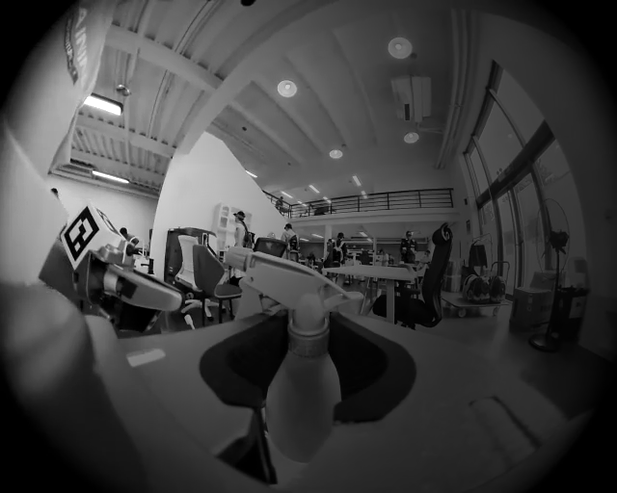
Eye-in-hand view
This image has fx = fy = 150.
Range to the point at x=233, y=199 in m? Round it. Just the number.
3.5
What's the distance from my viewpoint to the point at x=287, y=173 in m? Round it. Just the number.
7.5
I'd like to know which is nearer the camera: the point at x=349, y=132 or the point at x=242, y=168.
point at x=242, y=168
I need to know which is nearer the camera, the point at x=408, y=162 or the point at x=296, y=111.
point at x=296, y=111
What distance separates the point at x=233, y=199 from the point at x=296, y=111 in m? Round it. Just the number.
3.9
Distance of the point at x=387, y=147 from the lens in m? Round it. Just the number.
5.1
